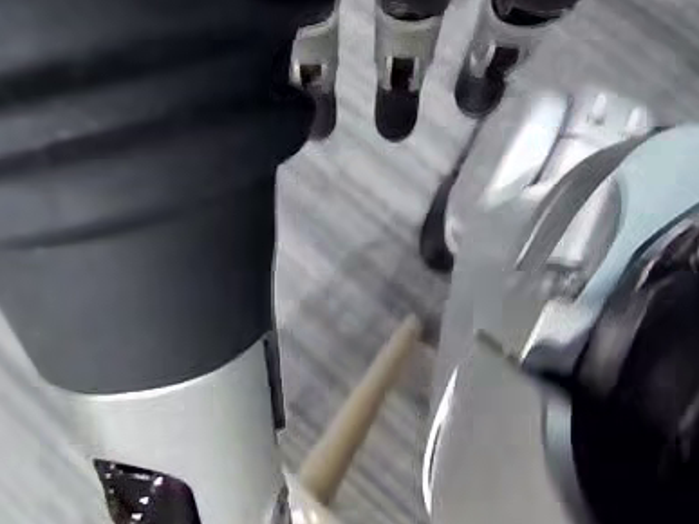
What's the depth to the spot at x=251, y=154? Reply in plain English.
5.8 centimetres or so.
Please report the distance between the lens and the spot at x=219, y=510. Reply in plain English.
About 7.0 centimetres from the camera.
Estimate how far from the lens the spot at x=291, y=129 is. Reply in plain English.
About 6.3 centimetres from the camera.
Which has more distance from the camera: the spot at x=284, y=279 or the spot at x=257, y=445? Reply in plain English.
The spot at x=284, y=279, it's more distant.
